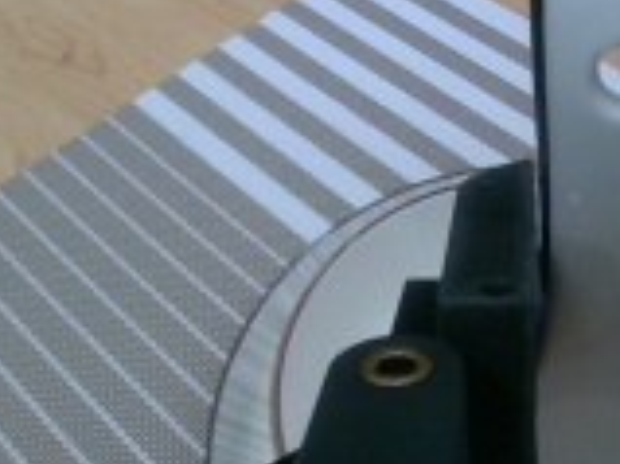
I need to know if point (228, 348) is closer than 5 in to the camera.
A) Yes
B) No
B) No
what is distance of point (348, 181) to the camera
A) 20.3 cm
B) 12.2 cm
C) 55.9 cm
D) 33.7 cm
D) 33.7 cm
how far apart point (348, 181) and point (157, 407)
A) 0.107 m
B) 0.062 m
A) 0.107 m
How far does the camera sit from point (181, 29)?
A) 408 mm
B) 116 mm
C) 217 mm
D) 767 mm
A) 408 mm
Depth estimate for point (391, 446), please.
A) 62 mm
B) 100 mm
A) 62 mm
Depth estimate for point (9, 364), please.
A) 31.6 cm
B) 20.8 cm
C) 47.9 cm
A) 31.6 cm
